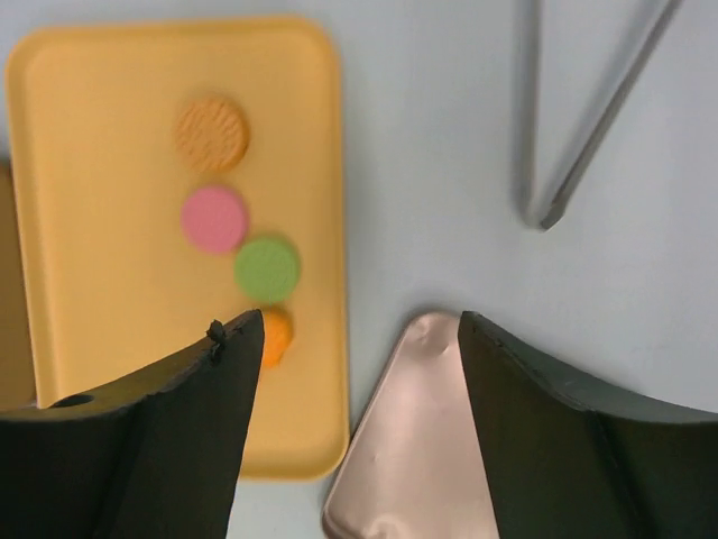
<question>In this image, how far are the gripper's fingertips from the brown lid at <16, 354>? Report lengths in mm. Reply in plain English.</question>
<answer>It's 274 mm.</answer>
<question>how much further forward from fingertips to the yellow tray at <123, 292>
Report lengths in mm. Reply in plain English.</question>
<answer>101 mm more.</answer>
<question>How much do the fingers need to go left or right to get in line with the yellow tray at <123, 292>? Report lengths in mm. Reply in plain English.</question>
<answer>Best guess: 168 mm to the left.</answer>
